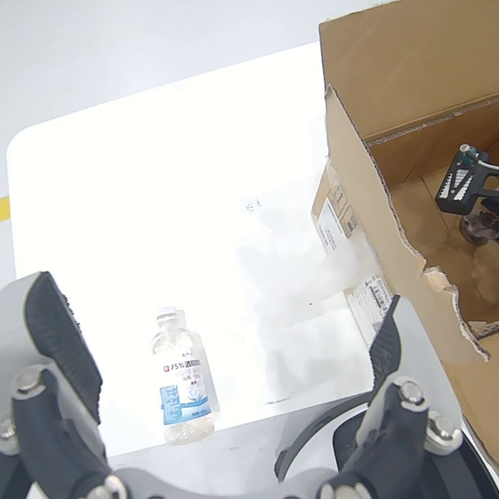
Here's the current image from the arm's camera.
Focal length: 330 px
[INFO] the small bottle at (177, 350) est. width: 7 cm
